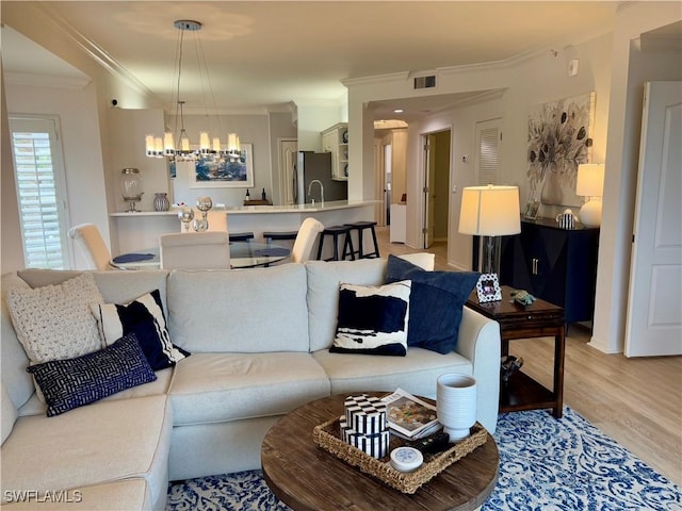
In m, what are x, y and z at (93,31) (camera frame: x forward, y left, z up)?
(4.18, 2.17, 1.97)

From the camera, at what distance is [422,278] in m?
2.62

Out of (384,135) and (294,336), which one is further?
(384,135)

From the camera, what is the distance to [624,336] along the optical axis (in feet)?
11.9

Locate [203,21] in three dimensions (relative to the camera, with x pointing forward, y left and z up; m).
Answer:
(3.89, 1.13, 1.91)

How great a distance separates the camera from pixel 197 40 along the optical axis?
4.46 meters

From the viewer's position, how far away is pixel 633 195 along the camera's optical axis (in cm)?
353

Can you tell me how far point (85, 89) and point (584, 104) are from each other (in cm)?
489

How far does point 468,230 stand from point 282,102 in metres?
6.43

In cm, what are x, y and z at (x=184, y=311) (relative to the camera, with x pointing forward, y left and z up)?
(258, 84, -30)

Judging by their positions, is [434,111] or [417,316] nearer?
[417,316]

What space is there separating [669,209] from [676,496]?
2148 millimetres

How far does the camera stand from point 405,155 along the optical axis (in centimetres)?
1065

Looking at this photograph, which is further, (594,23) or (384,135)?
(384,135)

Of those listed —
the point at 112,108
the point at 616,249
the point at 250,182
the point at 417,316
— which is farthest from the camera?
the point at 250,182

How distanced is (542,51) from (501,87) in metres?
0.73

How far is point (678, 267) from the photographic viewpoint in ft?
11.5

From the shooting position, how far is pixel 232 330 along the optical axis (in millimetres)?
2582

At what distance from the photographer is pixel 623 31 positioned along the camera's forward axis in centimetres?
340

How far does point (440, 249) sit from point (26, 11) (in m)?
6.79

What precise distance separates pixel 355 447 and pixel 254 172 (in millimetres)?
8606

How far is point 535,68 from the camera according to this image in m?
5.09

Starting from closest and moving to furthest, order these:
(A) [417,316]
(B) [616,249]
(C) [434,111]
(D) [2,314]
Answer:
(D) [2,314] < (A) [417,316] < (B) [616,249] < (C) [434,111]
